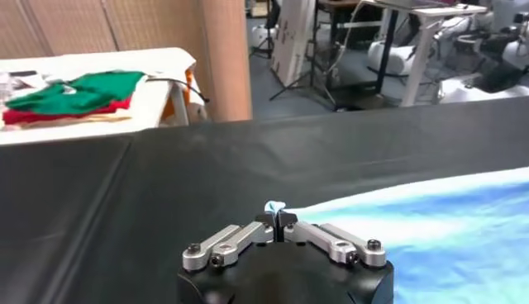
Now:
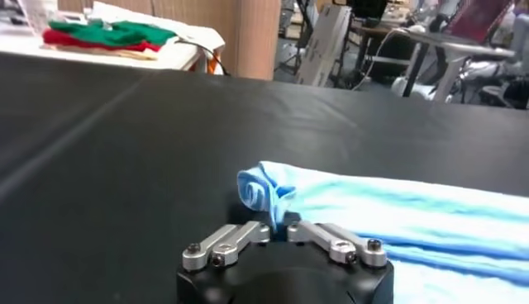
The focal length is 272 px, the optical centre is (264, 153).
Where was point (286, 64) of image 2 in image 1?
[259, 48]
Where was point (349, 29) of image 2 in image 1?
[317, 5]
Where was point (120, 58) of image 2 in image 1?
[91, 123]
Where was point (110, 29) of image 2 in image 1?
[73, 92]
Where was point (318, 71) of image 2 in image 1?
[293, 53]
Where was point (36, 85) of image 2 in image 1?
[12, 193]
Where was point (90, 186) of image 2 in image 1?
out of view
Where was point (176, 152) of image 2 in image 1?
[180, 261]
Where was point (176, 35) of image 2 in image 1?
[144, 75]
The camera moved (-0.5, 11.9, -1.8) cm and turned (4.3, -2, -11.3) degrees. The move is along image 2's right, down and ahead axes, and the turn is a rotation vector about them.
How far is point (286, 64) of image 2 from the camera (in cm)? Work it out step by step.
Same point in image 1: (259, 48)
Lens distortion: small
With the camera's turn undone = (259, 48) rotated by (-4.3, 2, 11.3) degrees = (287, 73)
Shift in y = 73 − 64 = 9 px, too small to triangulate
Estimated depth ≈ 365.2 cm
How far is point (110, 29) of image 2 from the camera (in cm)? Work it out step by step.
Same point in image 1: (73, 92)
Lens distortion: small
With the camera's turn undone = (73, 92) rotated by (-4.3, 2, 11.3) degrees = (103, 80)
Shift in y = 80 − 29 = 51 px
Pixels from centre = 80 − 153 = -73 px
Depth = (focal length × move down − pixels from centre × move ahead) / shift = (272 × 11.9 − (-73) × (-1.8)) / 51 = (3236.8 − 131.4) / 51 = 3105.4 / 51 = 60.9 cm
